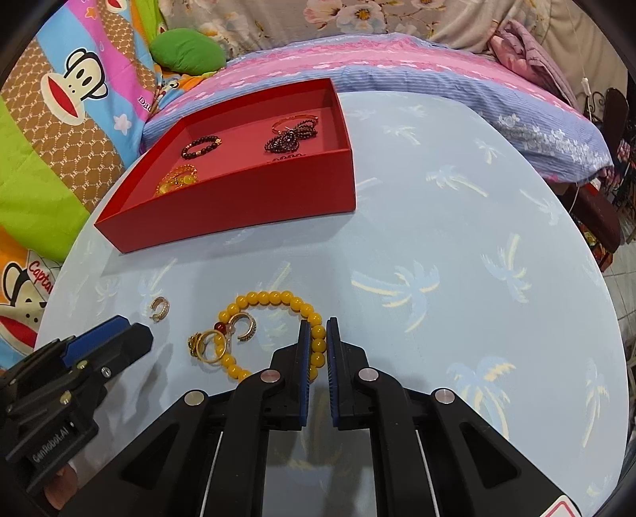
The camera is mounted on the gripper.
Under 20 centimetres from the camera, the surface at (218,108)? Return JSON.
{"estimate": false}

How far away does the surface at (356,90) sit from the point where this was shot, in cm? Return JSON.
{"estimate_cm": 36.3}

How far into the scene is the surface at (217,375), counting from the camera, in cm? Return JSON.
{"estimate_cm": 12.1}

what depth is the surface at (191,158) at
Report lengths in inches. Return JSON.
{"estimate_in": 11.1}

